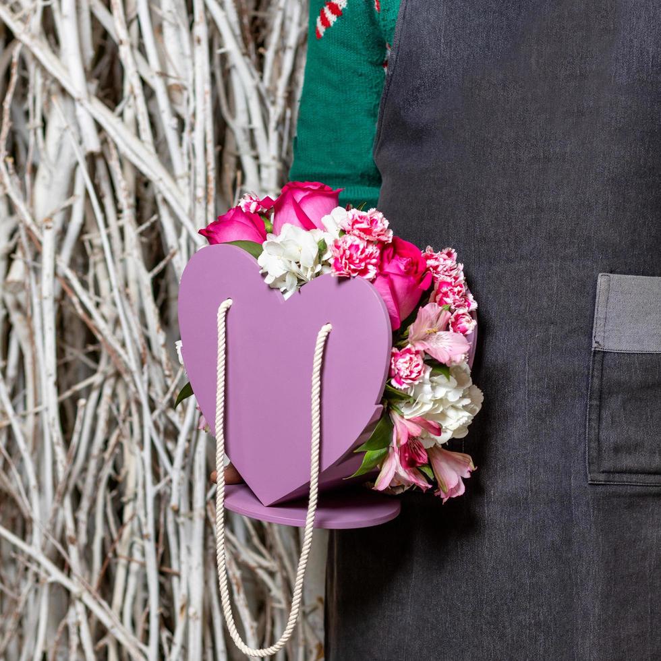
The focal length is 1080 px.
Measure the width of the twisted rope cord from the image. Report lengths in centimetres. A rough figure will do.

8

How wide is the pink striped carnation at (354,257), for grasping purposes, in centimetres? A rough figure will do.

4

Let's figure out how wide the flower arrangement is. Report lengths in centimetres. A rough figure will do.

24

